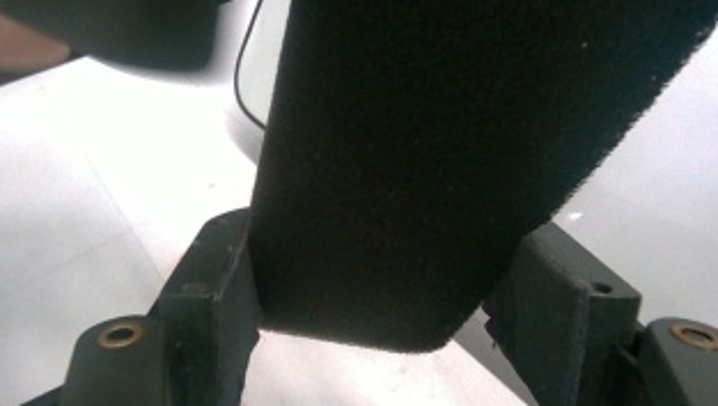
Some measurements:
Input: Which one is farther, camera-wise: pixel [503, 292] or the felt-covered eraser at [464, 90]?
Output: pixel [503, 292]
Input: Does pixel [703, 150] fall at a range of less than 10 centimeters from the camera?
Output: no
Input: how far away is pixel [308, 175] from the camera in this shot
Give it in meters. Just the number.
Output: 0.078
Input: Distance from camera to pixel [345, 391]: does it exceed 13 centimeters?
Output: yes
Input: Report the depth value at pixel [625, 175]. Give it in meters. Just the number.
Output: 0.260
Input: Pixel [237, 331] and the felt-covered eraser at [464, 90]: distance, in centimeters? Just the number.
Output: 5.0
